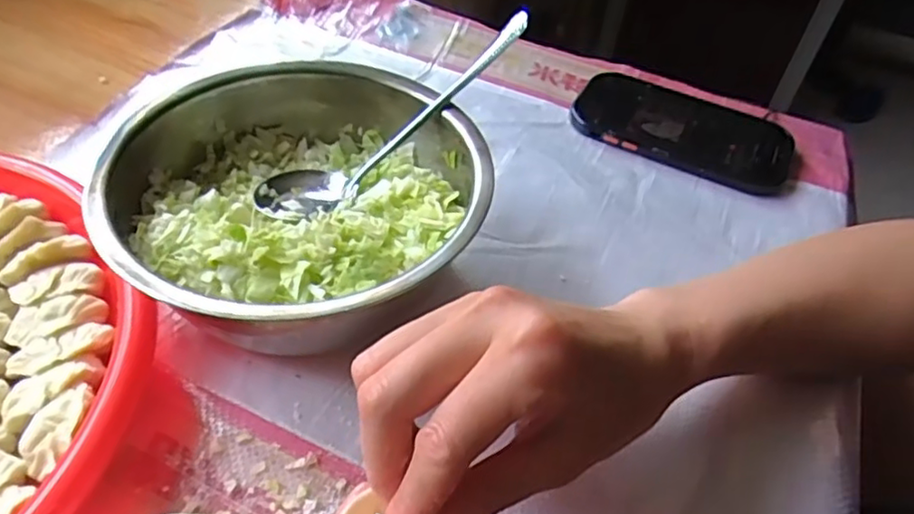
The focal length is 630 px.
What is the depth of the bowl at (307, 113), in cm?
33.2
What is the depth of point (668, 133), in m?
0.46
